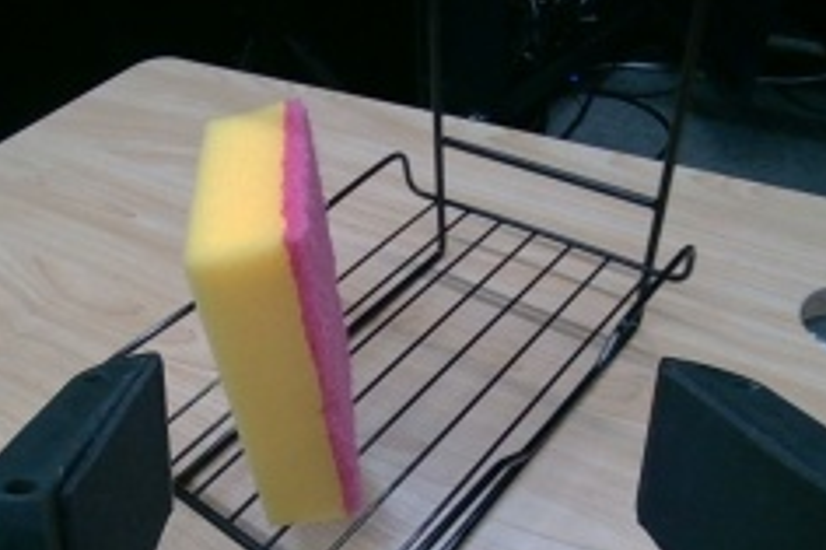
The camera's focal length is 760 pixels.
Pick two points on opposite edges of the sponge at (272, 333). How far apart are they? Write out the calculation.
Physical size ≈ 12.1 cm
Edges: (235, 118), (306, 521)
Apparent size = √((306 - 235)² + (521 - 118)²) = 409 px
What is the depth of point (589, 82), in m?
1.79
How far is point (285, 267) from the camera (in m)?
0.17
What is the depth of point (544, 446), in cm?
29.6
